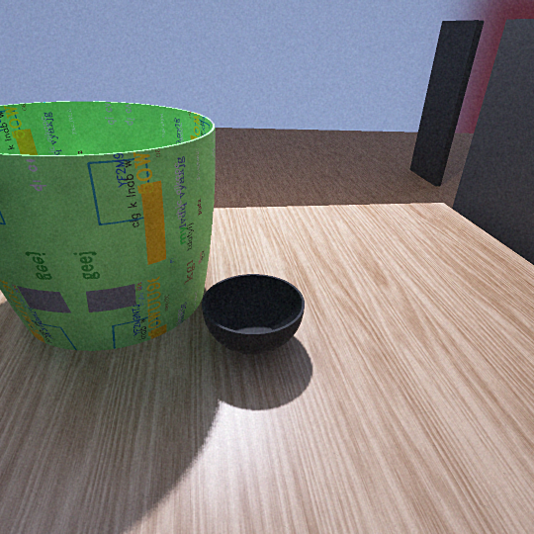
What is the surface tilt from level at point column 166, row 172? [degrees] 89
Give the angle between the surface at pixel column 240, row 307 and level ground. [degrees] 51
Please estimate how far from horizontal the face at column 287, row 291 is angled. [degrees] 83
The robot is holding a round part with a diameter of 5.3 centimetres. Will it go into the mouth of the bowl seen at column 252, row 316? Yes.
